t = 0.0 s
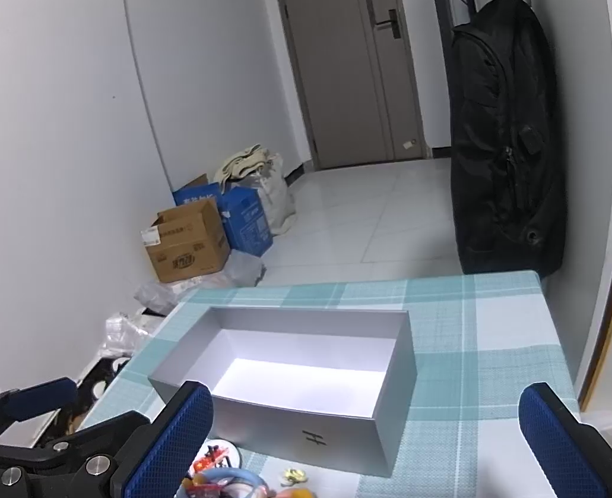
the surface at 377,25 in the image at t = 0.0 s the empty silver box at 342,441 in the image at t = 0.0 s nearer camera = empty silver box at 342,441 in the image at t = 0.0 s
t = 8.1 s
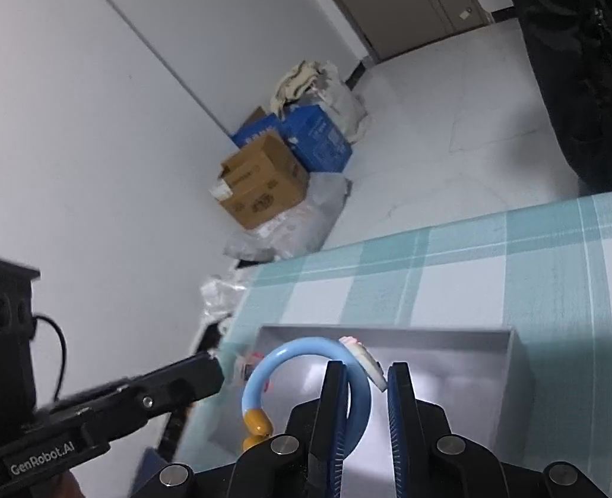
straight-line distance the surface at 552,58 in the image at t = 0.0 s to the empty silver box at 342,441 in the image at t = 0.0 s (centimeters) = 53.0
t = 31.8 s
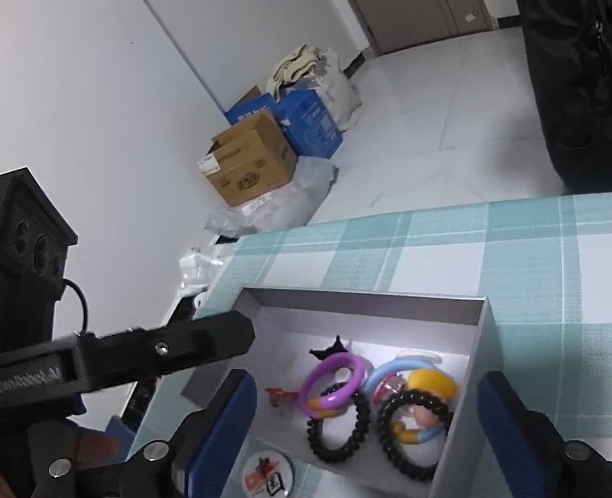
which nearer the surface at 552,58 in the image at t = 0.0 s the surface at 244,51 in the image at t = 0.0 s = surface at 552,58 in the image at t = 0.0 s
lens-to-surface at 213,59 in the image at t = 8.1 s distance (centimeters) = 139.3
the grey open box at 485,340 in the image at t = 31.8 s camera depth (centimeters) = 15.2
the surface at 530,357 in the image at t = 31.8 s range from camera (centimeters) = 17.8
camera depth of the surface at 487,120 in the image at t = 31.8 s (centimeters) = 112.4
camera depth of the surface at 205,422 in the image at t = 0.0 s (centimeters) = 9.7
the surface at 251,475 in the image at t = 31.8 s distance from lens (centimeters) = 21.8
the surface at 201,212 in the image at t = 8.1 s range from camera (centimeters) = 127.0
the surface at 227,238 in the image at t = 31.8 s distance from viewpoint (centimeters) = 130.5
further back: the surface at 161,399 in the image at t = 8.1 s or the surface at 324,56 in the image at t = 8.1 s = surface at 324,56 in the image at t = 8.1 s
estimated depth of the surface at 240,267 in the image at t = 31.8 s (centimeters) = 41.8
